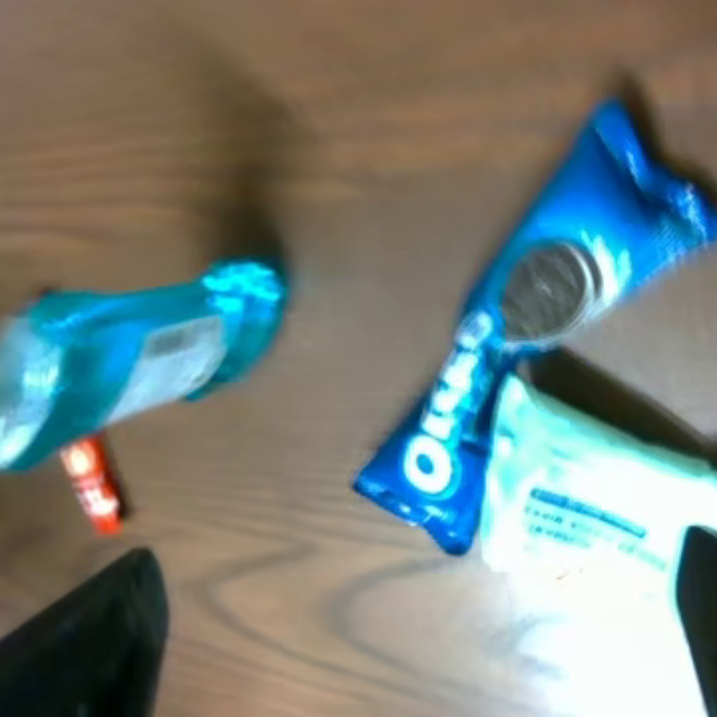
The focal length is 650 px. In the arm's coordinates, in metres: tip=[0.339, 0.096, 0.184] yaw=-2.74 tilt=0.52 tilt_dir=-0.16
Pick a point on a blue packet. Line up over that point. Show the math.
Blue packet: pixel (620, 218)
Going straight down, the gripper lands at: (610, 375)
Gap right in the picture ~ 0.005 m
Gap up in the picture ~ 0.062 m
Picture right, in the arm's axes = (cos(yaw), sin(yaw)) = (cos(-2.74), sin(-2.74)) = (-0.920, -0.391)
Picture up, in the arm's axes = (-sin(yaw), cos(yaw)) = (0.391, -0.920)
Move = gap right * picture right + gap up * picture up = 0.005 * (-0.920, -0.391) + 0.062 * (0.391, -0.920) = (0.020, -0.059) m
Goal = tip + move = (0.339, 0.096) + (0.020, -0.059) = (0.359, 0.037) m
Length of the move = sqrt(0.020**2 + (-0.059)**2) = 0.062 m
Lined up already (within 0.02 m)? 0.062 >= 0.02, so no
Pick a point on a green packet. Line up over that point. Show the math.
Green packet: pixel (598, 498)
Going straight down, the gripper lands at: (610, 375)
Gap right in the picture ~ 0.002 m
Gap up in the picture ~ -0.044 m
Picture right, in the arm's axes = (cos(yaw), sin(yaw)) = (cos(-2.74), sin(-2.74)) = (-0.920, -0.391)
Picture up, in the arm's axes = (-sin(yaw), cos(yaw)) = (0.391, -0.920)
Move = gap right * picture right + gap up * picture up = 0.002 * (-0.920, -0.391) + (-0.044) * (0.391, -0.920) = (-0.019, 0.040) m
Goal = tip + move = (0.339, 0.096) + (-0.019, 0.040) = (0.320, 0.136) m
Length of the move = sqrt((-0.019)**2 + 0.040**2) = 0.044 m
Lined up already (within 0.02 m)? 0.044 >= 0.02, so no
